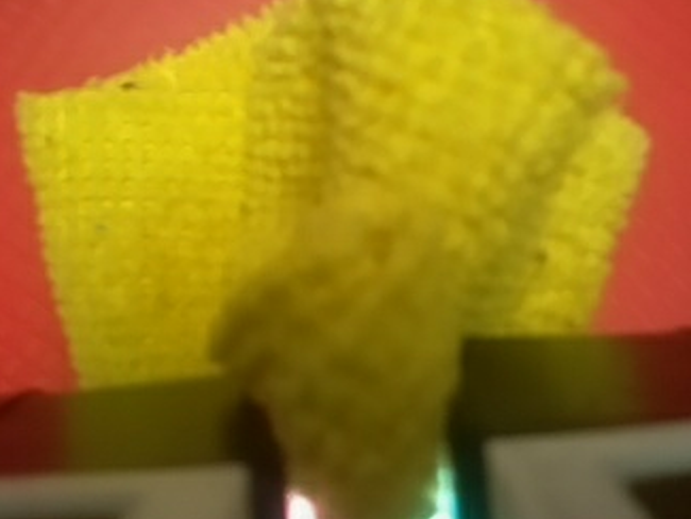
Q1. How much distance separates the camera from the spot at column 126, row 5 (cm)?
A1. About 19.3 cm.

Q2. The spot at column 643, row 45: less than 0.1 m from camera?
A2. No.

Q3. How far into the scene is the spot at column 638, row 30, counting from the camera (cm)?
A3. About 20.2 cm.

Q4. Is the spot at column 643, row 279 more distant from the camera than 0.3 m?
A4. No.

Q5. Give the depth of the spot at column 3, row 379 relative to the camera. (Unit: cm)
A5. About 20.3 cm.

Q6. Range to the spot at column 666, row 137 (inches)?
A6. About 8.1 in.

